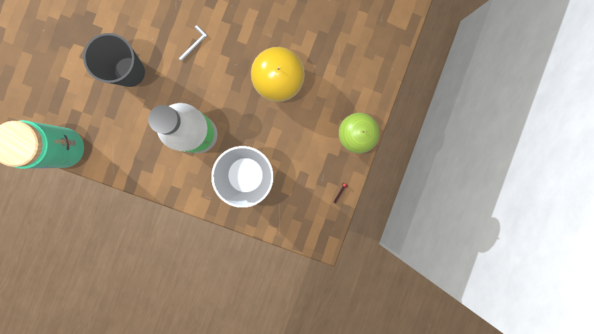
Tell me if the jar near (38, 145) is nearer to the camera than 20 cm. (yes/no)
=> no
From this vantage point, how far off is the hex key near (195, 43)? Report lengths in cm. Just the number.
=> 67.5
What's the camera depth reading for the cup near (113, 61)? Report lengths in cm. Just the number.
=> 65.4
